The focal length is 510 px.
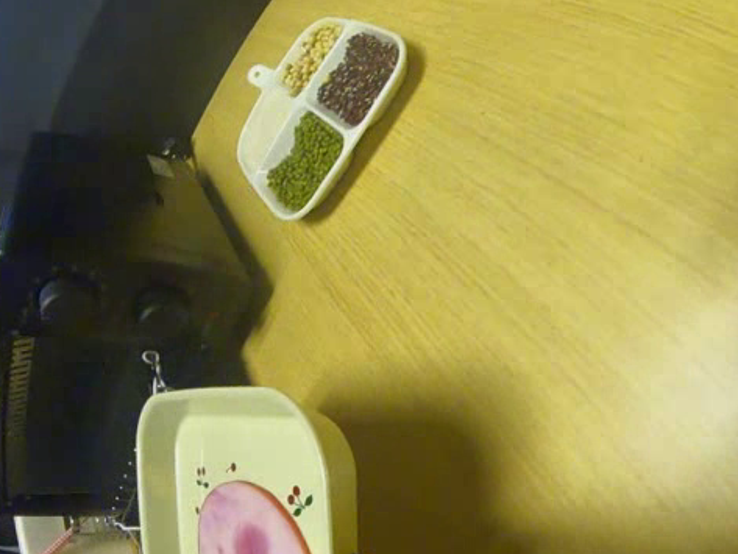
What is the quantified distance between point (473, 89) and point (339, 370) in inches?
7.55

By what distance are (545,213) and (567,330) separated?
0.057 meters

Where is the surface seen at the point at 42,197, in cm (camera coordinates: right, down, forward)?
(-21.8, -7.2, 28.7)

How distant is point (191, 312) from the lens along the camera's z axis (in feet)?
1.035

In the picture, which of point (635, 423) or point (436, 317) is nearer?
point (635, 423)

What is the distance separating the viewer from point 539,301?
196 millimetres

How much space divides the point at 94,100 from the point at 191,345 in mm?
355

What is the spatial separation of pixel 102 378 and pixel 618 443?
1.087 feet

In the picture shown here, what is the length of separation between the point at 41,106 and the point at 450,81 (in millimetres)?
441

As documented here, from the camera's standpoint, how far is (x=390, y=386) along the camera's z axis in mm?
247

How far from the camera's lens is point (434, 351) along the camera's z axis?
0.759ft

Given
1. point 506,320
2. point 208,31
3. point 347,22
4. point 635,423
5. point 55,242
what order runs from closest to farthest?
point 635,423, point 506,320, point 55,242, point 347,22, point 208,31

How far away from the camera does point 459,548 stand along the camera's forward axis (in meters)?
0.191

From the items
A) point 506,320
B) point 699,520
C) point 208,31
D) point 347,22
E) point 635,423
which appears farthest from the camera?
point 208,31

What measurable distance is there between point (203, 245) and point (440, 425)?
0.215 m

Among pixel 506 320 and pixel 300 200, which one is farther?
pixel 300 200

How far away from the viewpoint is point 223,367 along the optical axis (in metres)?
0.379

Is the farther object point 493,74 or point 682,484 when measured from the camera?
point 493,74

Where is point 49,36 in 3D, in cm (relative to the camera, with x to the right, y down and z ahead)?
(-31.8, -30.9, 38.9)

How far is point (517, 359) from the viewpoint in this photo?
19.7 cm

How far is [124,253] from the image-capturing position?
278mm

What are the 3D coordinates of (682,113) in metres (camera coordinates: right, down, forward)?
(0.123, -0.079, 0.160)

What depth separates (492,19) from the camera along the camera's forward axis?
24.1 cm
